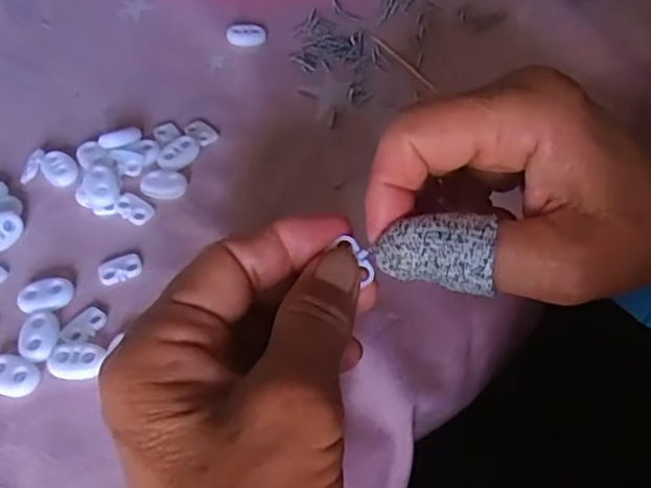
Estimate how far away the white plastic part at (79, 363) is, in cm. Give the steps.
Edges: (47, 360), (102, 362)
Actual span: about 2.2 cm
Span in the image = sqrt((102 - 47)^2 + (362 - 360)^2) = 55 px
Focal length: about 660 px
Distance from the camera = focal length * actual span / span in the image = 660 * 2.2 / 55 = 26.4 cm
